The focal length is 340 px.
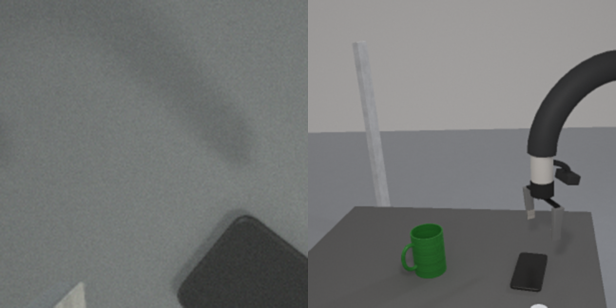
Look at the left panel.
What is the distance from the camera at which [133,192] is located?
20.6cm

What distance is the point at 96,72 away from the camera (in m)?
0.204

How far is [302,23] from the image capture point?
0.172 m

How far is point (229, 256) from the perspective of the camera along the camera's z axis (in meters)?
0.186
